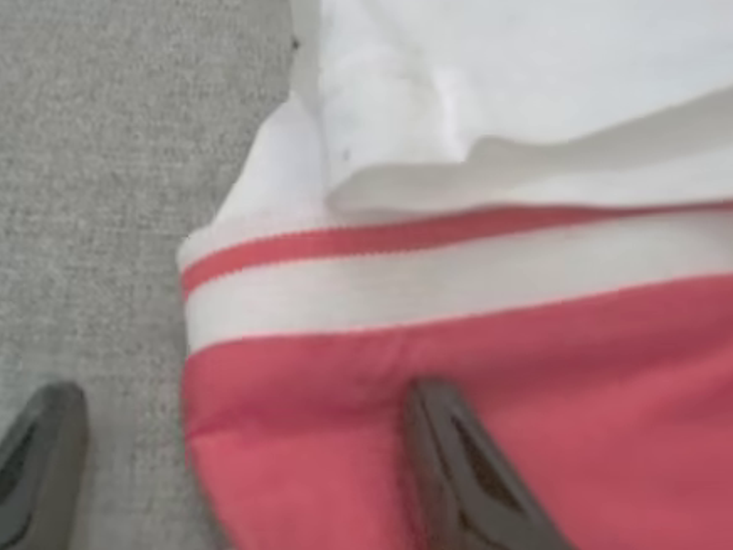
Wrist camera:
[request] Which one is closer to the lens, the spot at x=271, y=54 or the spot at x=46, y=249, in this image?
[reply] spot at x=46, y=249
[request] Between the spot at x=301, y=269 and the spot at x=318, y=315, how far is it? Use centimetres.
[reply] 0.7
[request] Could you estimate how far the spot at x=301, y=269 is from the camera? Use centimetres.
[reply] 10.5
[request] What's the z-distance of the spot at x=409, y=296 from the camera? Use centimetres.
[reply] 10.6
